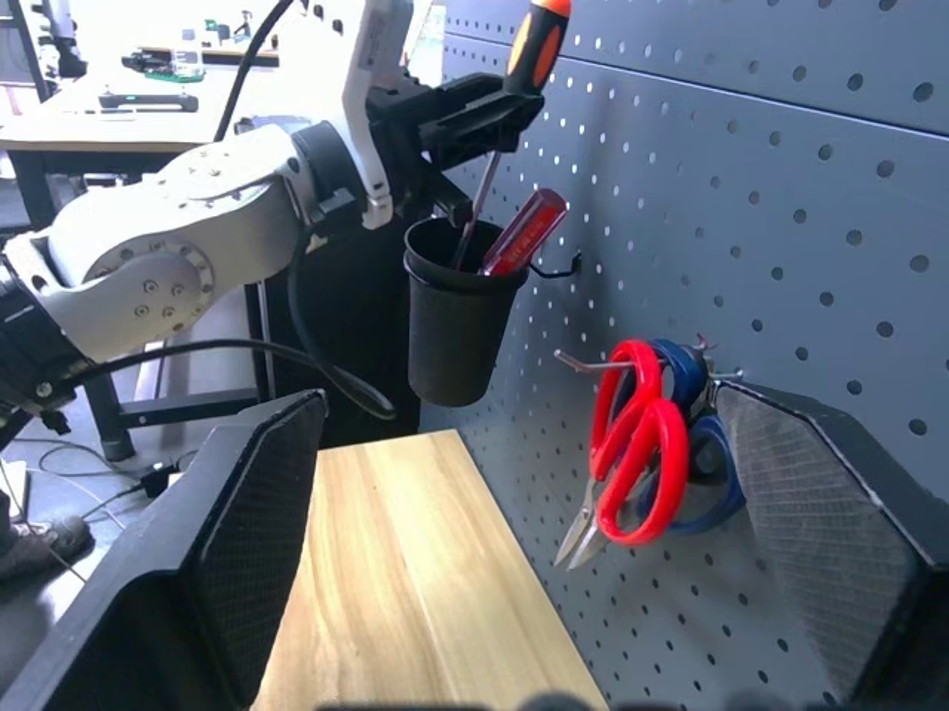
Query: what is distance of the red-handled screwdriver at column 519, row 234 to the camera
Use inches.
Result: Estimated at 13.1 inches.
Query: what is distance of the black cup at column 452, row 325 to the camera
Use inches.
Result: Estimated at 14.3 inches.
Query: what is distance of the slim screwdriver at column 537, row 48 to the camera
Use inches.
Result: Estimated at 11.6 inches.
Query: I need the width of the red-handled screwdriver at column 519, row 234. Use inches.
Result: The red-handled screwdriver at column 519, row 234: about 0.9 inches.
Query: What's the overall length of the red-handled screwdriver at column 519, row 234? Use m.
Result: 0.060 meters end to end.
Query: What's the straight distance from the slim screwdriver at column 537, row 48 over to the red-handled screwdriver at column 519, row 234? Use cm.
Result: It's about 9.6 centimeters.
